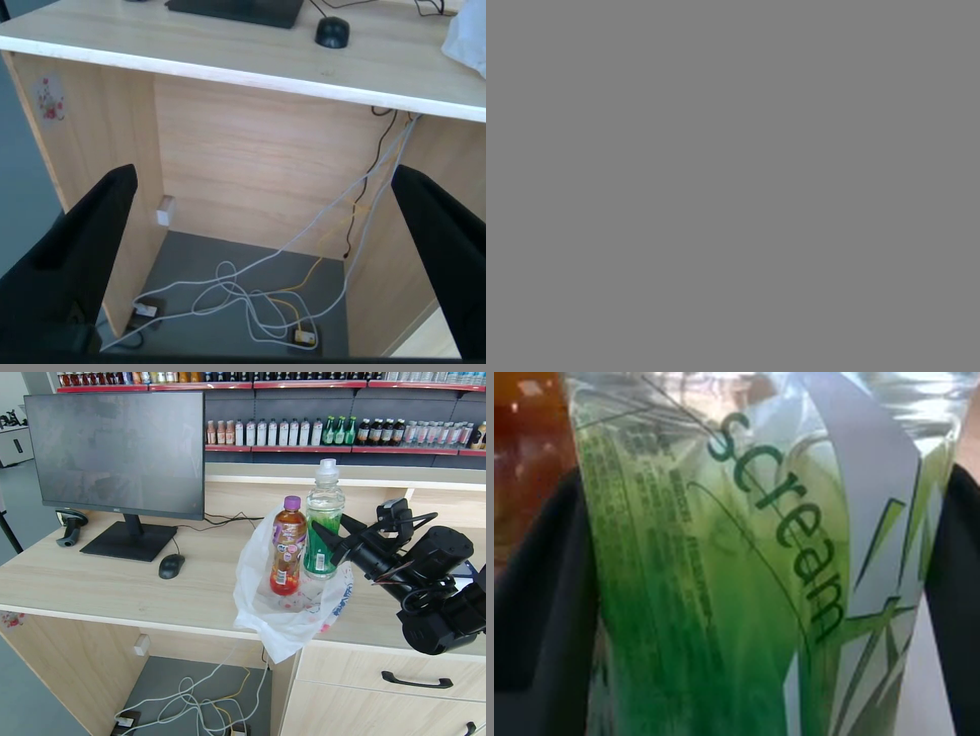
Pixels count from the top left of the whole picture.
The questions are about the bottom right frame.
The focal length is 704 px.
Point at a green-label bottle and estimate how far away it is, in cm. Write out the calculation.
Position in the image: (764, 551)
Opposite edges: (584, 490), (944, 490)
Span in pixels = 944 − 584 = 360 px
Actual span ≈ 5.0 cm
Distance = focal length × actual span ÷ span in pixels = 704 × 5.0 ÷ 360 = 9.8 cm
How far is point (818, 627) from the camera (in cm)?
9.4
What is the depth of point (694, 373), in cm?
8.5
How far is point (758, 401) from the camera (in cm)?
8.3
